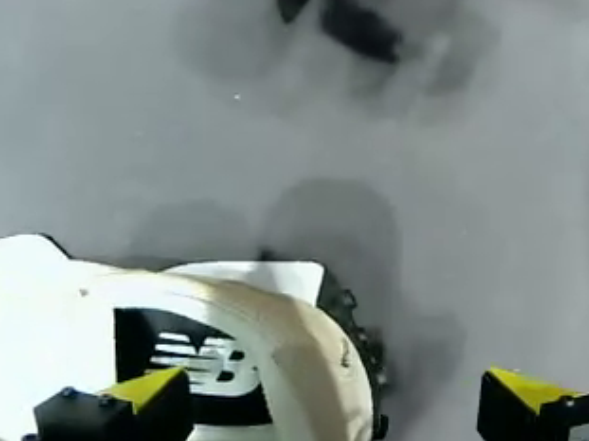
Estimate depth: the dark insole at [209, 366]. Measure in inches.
6.0 in.
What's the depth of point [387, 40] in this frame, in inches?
8.3 in.
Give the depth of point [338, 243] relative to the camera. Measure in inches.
7.9 in.
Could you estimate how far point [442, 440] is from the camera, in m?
0.192 m.
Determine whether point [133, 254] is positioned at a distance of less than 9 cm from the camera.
No.
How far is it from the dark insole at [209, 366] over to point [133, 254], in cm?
7.7 cm.
